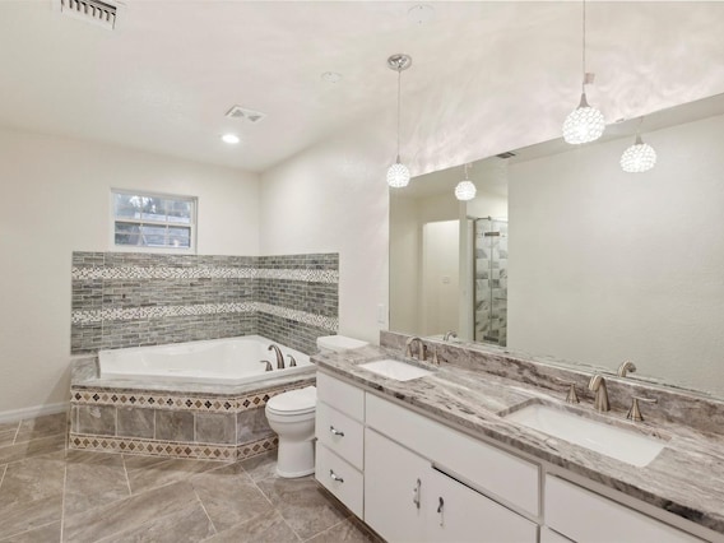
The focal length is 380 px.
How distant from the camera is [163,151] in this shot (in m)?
3.85

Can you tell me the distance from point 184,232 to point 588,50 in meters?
3.98

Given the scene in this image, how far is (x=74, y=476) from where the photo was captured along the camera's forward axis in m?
2.48

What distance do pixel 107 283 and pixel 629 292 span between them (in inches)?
165

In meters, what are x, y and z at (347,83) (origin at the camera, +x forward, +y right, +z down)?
(2.41, -0.09, -1.19)

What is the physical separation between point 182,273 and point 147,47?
2525 millimetres

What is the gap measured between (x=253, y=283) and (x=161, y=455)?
7.22ft

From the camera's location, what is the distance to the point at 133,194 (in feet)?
12.9

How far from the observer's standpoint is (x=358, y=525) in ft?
6.73

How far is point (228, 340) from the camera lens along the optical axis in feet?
13.8

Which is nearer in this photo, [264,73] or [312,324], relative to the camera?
[264,73]

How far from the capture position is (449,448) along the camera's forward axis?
1.45 metres

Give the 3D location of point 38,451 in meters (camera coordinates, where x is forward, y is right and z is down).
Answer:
(2.79, -2.35, 1.32)

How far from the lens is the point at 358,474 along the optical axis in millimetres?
1922

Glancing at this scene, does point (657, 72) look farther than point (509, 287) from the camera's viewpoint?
No

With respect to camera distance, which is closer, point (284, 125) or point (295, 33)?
point (295, 33)

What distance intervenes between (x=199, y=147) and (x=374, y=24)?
247cm

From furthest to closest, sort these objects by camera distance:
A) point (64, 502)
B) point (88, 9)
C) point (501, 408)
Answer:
point (64, 502)
point (88, 9)
point (501, 408)

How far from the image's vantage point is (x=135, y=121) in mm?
3102

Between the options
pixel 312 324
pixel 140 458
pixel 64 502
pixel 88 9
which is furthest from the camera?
pixel 312 324

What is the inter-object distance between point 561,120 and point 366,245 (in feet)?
5.17

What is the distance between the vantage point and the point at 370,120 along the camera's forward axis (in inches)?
114

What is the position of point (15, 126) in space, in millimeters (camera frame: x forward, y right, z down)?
(3254, -2934, -1227)
